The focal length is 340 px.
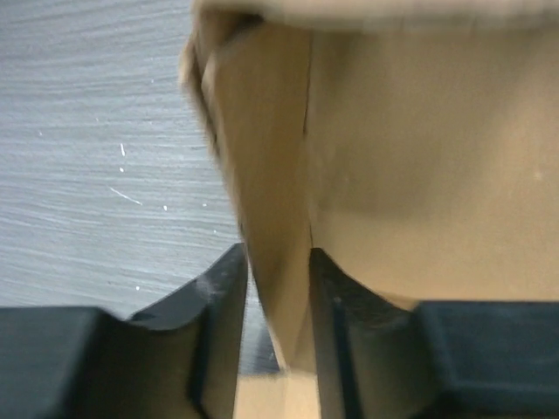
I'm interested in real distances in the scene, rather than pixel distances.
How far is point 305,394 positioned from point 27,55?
396 mm

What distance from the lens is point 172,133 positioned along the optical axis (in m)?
0.28

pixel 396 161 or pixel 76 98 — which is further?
pixel 76 98

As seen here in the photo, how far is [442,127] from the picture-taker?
18.7cm

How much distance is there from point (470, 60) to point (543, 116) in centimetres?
4.6

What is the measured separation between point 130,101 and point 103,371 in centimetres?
29.9

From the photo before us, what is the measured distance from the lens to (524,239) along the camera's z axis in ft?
0.58

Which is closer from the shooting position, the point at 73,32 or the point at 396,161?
the point at 396,161

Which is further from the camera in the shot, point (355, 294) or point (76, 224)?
point (76, 224)

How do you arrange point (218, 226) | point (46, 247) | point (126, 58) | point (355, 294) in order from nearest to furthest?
point (355, 294)
point (218, 226)
point (126, 58)
point (46, 247)

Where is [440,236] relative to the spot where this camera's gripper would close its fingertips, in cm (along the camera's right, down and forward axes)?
(9.3, -0.2, 4.4)

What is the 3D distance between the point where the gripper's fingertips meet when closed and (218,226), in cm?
12.3

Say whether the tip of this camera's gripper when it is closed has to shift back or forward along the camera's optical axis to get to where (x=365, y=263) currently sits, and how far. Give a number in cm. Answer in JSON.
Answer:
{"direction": "forward", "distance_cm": 6.2}

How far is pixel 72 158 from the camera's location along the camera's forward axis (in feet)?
1.02

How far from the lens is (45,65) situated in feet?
1.06

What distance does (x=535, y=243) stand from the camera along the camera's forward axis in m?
0.18

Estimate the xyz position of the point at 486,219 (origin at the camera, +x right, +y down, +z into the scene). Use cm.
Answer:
(11.2, 0.5, 18.4)

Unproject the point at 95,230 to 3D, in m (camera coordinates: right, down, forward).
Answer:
(-0.164, 0.017, 0.302)

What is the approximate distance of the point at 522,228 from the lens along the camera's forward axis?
0.18 meters

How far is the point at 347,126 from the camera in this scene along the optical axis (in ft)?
0.66

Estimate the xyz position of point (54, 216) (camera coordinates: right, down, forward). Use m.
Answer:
(-0.212, 0.005, 0.318)

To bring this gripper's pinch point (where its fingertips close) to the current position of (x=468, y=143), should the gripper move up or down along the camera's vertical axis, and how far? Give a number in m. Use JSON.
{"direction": "up", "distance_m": 0.054}

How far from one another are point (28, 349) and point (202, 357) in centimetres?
3.7

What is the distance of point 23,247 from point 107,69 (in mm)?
191

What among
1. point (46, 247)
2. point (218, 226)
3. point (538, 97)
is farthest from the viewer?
point (46, 247)

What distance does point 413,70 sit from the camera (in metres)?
0.19

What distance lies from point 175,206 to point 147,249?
4.5cm
